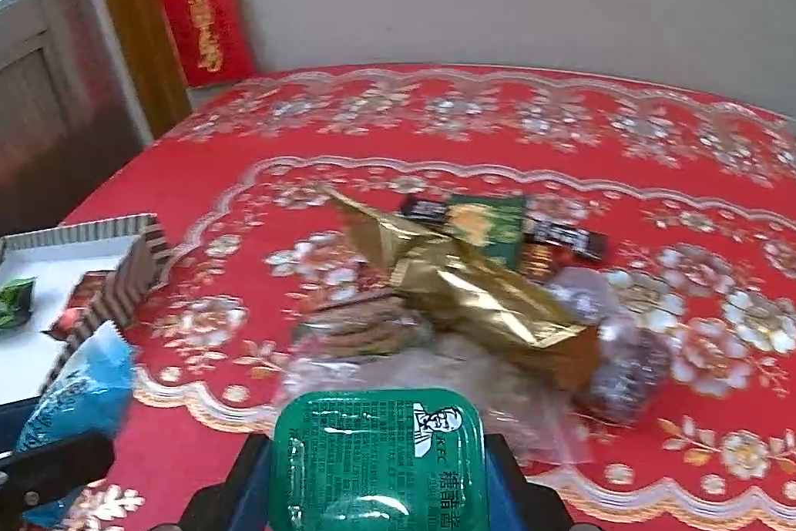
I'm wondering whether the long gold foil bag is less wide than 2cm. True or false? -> false
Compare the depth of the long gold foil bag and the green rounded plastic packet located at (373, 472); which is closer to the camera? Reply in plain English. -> The green rounded plastic packet is closest.
